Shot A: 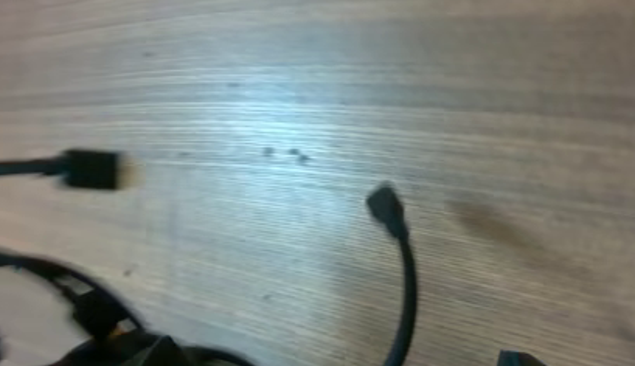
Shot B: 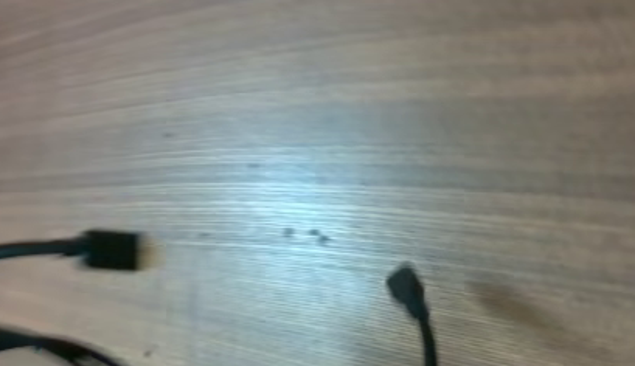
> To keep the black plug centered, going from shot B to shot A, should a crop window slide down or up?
up
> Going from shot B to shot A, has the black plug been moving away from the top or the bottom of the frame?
the bottom
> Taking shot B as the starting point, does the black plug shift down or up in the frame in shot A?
up
